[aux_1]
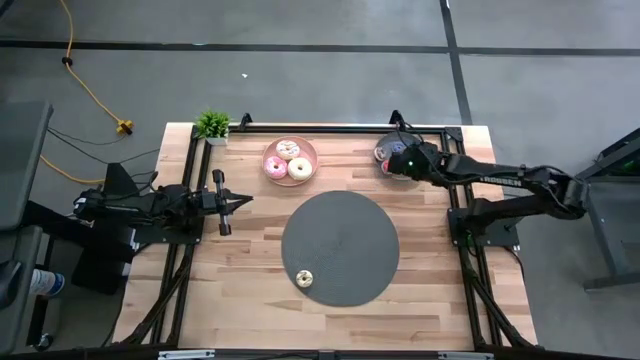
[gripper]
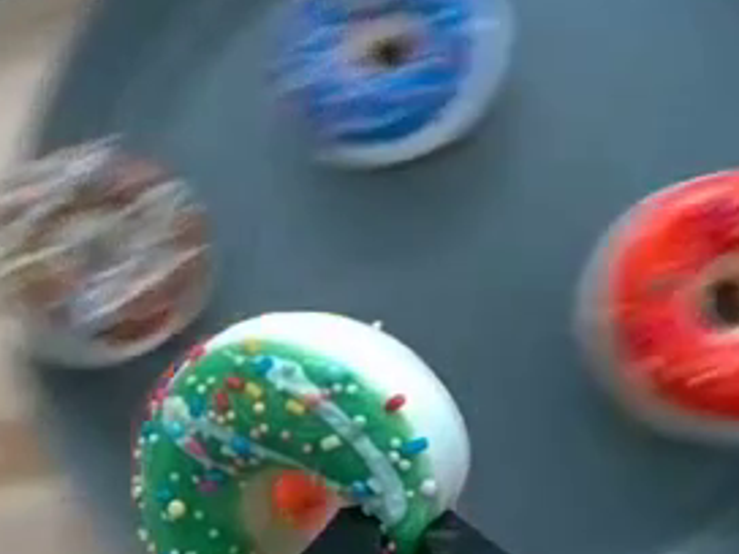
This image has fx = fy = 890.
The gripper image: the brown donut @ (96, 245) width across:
50 mm
